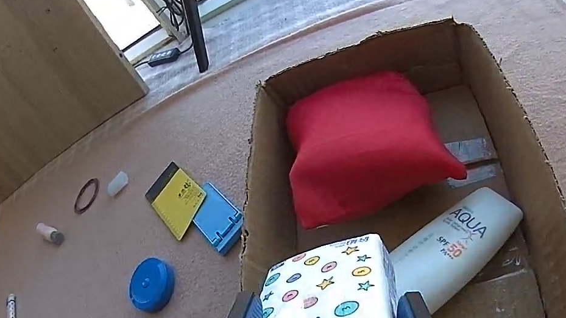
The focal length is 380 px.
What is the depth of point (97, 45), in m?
0.431
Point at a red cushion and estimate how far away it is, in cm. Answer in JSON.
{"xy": [369, 148], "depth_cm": 22.1}
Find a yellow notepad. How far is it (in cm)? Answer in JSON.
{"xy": [178, 200], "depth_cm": 34.8}
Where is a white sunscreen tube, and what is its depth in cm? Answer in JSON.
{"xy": [459, 250], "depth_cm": 19.9}
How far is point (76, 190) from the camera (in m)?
0.464
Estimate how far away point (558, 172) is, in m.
0.226
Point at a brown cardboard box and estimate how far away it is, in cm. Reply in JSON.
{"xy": [564, 250], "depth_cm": 15.7}
